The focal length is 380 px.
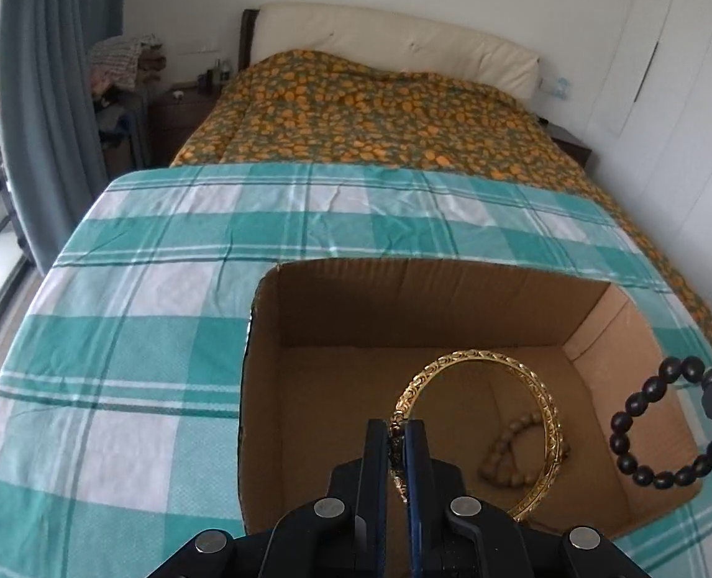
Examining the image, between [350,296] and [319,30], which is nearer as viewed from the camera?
[350,296]

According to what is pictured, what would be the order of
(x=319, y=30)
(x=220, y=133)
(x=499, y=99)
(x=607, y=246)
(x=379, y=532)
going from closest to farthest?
(x=379, y=532)
(x=607, y=246)
(x=220, y=133)
(x=319, y=30)
(x=499, y=99)

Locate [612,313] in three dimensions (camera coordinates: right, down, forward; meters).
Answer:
(0.226, 0.016, 0.285)

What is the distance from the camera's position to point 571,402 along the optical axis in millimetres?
295

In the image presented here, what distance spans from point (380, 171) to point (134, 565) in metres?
0.574

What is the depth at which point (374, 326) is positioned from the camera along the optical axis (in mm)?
299

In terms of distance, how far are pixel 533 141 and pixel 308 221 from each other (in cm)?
178.2

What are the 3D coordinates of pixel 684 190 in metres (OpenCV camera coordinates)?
(1.808, -0.636, 1.523)

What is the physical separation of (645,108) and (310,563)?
277.7 centimetres

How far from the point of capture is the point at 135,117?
5.562 feet

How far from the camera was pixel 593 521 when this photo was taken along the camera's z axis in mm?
212

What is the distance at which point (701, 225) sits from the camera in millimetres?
1421

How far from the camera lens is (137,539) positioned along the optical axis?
0.599 feet

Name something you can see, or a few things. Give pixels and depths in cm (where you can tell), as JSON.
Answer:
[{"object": "orange-patterned cover", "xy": [370, 110], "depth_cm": 168.9}, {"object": "open cardboard box", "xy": [333, 321], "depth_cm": 28.9}, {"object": "gold bangle", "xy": [547, 411]}, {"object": "black bead bracelet", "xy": [637, 406]}, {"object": "brown bead bracelet", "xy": [504, 451]}]

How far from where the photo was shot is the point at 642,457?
0.735 feet

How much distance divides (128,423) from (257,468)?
0.140m

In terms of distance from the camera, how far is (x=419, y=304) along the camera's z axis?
0.938 ft

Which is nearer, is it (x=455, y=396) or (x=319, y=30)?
(x=455, y=396)
